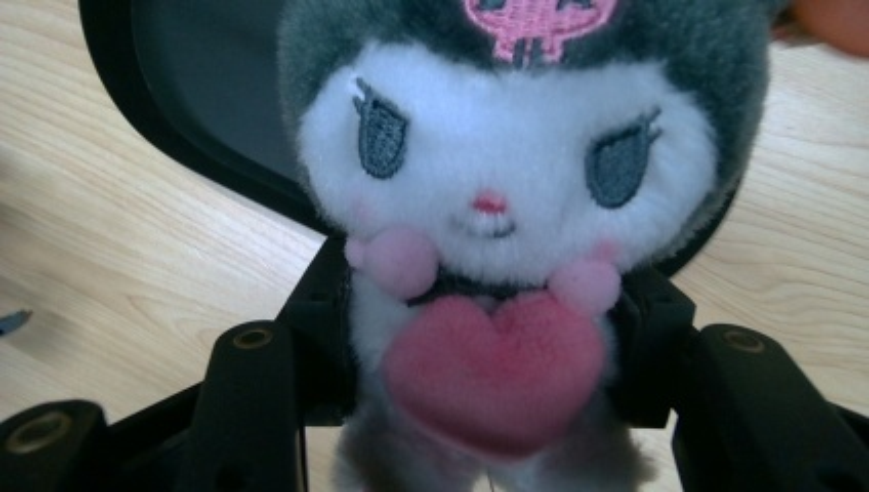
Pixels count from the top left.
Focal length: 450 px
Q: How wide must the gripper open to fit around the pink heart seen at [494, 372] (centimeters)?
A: 3 cm
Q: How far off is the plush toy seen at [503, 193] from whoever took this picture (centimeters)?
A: 6 cm
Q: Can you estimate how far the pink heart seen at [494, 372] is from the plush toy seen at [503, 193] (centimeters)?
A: 3 cm
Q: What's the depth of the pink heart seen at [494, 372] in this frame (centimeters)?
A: 7 cm
